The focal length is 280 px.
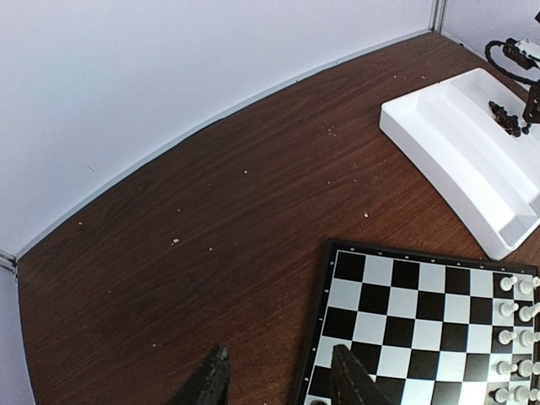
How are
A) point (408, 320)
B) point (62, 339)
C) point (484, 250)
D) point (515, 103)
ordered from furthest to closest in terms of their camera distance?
point (515, 103) → point (62, 339) → point (484, 250) → point (408, 320)

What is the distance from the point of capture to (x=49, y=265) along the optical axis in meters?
0.387

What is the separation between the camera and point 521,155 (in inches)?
12.57

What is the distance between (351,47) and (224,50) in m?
0.289

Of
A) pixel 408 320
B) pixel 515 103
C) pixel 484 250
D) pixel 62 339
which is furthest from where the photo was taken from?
pixel 515 103

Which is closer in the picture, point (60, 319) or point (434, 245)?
point (434, 245)

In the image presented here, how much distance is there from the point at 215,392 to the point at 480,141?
481 millimetres

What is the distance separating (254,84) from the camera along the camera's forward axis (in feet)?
1.611

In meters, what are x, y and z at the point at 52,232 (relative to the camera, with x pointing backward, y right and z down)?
(-0.425, -0.428, 0.042)

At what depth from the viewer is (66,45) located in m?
0.269

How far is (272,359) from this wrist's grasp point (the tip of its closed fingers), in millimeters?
213

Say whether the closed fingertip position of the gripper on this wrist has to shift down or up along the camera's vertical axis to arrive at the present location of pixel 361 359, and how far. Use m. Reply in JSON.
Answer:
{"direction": "down", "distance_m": 0.096}

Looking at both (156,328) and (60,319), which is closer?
(156,328)

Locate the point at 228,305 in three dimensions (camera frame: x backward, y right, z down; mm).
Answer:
(-315, -57, 111)

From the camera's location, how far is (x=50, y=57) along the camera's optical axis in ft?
0.872

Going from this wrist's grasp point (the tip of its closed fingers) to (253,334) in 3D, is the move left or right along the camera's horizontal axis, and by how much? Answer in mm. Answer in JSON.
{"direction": "left", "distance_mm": 27}

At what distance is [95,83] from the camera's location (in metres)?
0.335

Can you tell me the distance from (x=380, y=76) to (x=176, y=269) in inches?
19.04

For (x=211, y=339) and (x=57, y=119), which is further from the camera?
(x=57, y=119)

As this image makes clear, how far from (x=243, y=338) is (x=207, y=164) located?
262 millimetres

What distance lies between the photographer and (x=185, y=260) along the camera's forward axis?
1.159ft

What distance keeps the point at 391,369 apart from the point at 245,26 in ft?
1.679

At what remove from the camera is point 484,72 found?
1.286 ft

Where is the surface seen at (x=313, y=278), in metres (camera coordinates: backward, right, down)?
(-0.316, 0.041, 0.077)

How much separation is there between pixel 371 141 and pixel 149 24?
1.217 ft

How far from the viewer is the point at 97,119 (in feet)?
1.231

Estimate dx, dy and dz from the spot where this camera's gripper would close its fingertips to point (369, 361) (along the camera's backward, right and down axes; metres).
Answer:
(-0.153, 0.090, 0.097)
